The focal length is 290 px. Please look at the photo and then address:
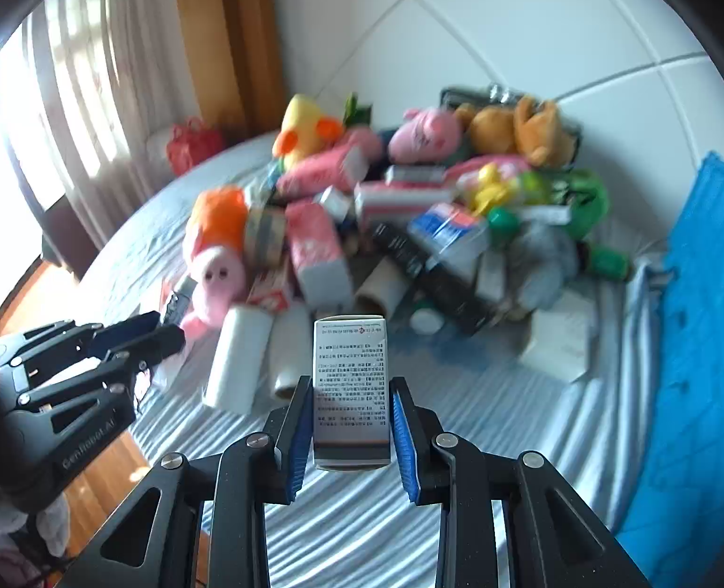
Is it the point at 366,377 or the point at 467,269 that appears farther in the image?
the point at 467,269

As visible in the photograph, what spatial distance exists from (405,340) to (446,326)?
0.174 ft

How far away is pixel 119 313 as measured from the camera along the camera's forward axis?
352 mm

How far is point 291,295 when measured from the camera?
286 millimetres

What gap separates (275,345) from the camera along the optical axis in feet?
0.85

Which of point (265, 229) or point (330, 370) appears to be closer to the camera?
point (330, 370)

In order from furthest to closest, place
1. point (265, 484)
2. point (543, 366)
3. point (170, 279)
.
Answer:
point (170, 279)
point (543, 366)
point (265, 484)

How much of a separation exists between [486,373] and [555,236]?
0.20 metres

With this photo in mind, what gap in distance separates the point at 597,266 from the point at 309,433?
0.48m

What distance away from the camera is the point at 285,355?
254 millimetres

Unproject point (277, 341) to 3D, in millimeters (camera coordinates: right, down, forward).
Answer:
(-79, 44, 262)

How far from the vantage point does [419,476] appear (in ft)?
0.21

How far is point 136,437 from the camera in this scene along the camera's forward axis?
0.24 metres

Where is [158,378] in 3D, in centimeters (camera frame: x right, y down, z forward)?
(-25.2, 10.3, 28.3)

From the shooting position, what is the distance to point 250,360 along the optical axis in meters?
0.25

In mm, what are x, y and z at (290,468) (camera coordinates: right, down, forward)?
(-19, 48, 68)

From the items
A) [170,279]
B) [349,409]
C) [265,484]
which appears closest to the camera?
[265,484]

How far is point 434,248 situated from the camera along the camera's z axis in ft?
0.96

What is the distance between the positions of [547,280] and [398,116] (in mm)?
580

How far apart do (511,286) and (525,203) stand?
11.1 cm

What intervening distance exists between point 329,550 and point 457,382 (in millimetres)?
207

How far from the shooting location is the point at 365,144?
0.43 metres
